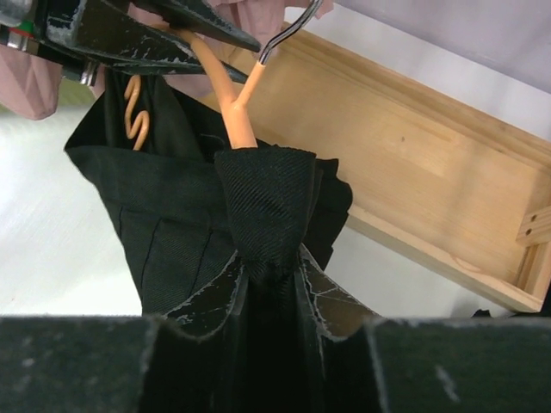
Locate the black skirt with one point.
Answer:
(164,224)

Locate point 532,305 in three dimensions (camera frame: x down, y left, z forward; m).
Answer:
(0.124, -0.321, 0.458)

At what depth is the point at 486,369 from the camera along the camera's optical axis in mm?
31

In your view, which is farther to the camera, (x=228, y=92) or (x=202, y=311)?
(x=228, y=92)

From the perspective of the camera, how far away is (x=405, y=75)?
61.3 centimetres

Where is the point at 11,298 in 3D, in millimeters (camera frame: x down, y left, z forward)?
(127, 361, 506)

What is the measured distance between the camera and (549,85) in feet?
1.967

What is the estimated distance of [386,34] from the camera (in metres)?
0.635

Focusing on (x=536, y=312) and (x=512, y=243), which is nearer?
(x=536, y=312)

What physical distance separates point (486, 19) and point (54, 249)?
0.722 metres

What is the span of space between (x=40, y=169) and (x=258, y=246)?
568 millimetres

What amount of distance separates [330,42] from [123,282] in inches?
18.48

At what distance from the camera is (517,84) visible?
61.1cm

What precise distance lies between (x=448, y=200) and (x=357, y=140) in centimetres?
16.0

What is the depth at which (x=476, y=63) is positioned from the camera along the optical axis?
621 mm

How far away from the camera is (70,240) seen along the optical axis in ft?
1.734

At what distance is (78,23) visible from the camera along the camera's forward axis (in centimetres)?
13.8

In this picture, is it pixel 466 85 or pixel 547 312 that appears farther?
pixel 466 85
